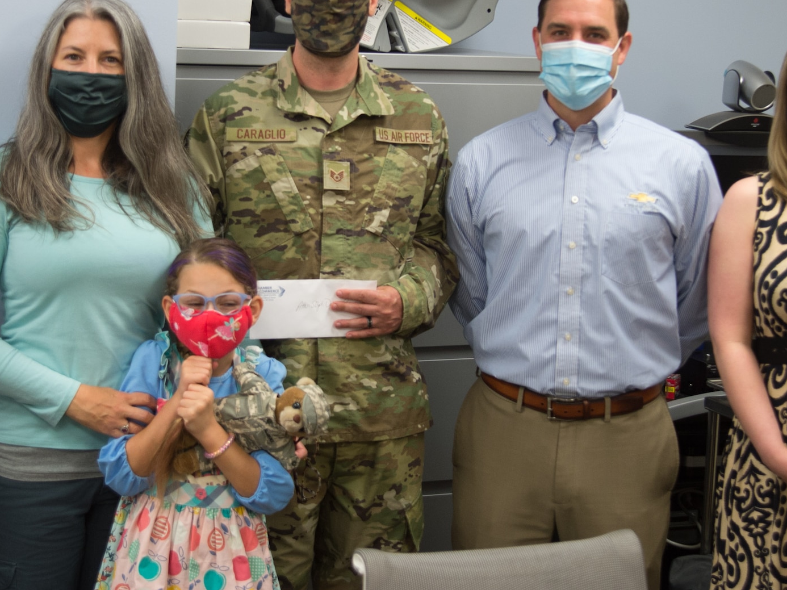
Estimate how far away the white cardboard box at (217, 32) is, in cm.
248.8
